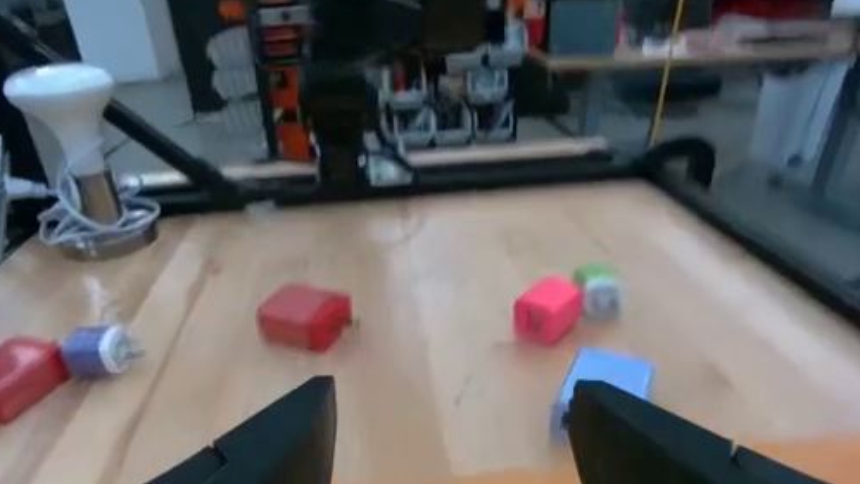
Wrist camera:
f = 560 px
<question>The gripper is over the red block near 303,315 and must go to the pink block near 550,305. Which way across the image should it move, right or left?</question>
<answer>Right.</answer>
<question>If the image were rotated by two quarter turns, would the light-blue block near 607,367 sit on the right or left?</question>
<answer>Left.</answer>
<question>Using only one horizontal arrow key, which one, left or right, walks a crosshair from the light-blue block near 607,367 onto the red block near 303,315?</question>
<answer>Left.</answer>
